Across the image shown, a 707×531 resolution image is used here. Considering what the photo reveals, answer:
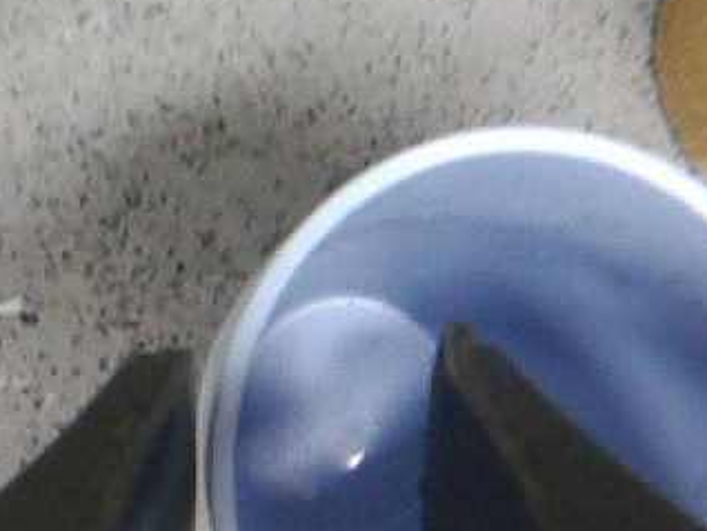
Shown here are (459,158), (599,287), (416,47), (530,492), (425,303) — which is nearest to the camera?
(530,492)

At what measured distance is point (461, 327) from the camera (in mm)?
125

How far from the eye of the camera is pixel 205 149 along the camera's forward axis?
8.97 inches

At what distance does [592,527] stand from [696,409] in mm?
78

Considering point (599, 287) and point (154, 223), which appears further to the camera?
point (154, 223)

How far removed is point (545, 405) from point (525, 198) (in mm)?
49

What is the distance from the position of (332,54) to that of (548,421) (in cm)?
14.9

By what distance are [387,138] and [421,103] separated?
0.011 meters

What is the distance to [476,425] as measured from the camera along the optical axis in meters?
0.102

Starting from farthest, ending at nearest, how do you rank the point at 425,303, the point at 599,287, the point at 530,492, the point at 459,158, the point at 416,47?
the point at 416,47, the point at 425,303, the point at 599,287, the point at 459,158, the point at 530,492

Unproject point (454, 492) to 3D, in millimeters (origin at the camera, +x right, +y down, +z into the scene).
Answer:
(10, 22, 110)

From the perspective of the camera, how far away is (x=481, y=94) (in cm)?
24.2

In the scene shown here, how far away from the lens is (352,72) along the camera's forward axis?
0.236 m

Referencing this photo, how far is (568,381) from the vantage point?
0.176 m

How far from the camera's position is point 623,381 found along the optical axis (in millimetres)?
166

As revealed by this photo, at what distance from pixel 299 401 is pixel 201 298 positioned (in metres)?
0.040

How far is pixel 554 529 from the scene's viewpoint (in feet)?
0.272

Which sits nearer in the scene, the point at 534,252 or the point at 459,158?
the point at 459,158

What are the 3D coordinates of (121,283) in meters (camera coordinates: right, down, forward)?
(-0.047, 0.004, 0.222)

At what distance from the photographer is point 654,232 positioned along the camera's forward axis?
143 millimetres

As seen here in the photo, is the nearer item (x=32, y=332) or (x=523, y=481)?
(x=523, y=481)

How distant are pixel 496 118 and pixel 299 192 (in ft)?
0.158

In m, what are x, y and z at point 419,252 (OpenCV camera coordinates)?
(0.011, -0.002, 0.179)
